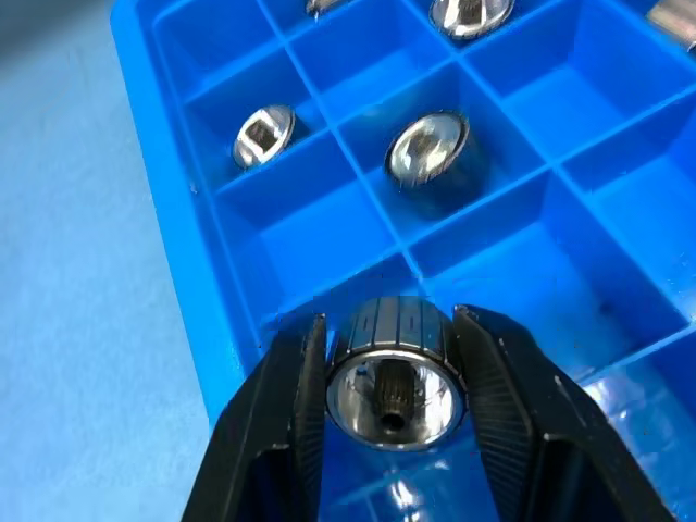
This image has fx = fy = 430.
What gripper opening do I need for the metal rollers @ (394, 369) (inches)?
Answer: 1.1 in
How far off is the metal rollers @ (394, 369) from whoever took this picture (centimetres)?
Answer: 9.6 cm
